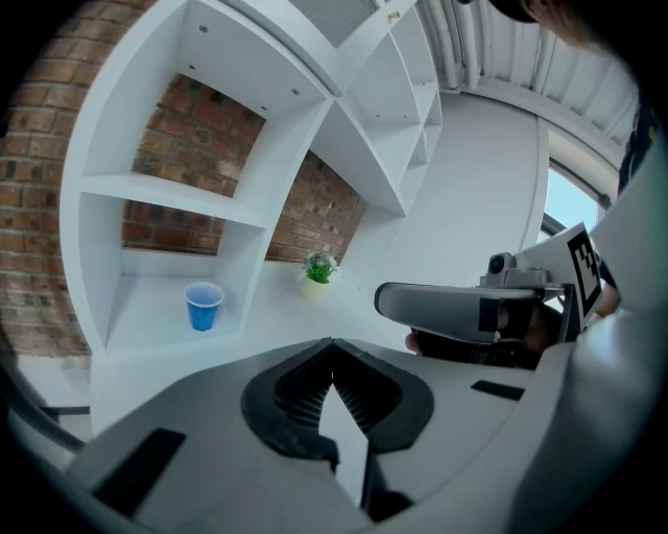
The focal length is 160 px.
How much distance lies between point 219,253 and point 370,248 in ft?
2.379

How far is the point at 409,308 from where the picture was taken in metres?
0.093

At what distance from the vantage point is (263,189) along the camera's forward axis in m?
0.260

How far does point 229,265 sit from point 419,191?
35.65 inches

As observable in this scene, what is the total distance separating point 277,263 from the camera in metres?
0.581

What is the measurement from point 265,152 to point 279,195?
144 mm

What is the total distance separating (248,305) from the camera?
281mm

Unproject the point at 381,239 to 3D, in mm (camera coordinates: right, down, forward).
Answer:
(270, -134, 841)

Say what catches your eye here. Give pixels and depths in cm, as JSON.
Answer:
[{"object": "cup", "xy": [203, 306], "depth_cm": 21.7}]

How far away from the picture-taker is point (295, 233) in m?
0.704

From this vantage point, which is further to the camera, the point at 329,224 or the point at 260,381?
the point at 329,224

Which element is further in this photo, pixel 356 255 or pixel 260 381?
pixel 356 255

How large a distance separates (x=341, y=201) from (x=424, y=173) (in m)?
0.483

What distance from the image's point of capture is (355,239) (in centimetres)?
92.7

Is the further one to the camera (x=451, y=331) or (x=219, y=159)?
(x=219, y=159)

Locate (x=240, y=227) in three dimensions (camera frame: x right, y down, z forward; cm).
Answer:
(-19.4, -7.5, 30.0)

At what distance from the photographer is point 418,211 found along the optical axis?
2.442 ft

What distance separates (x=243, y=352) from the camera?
0.881 feet
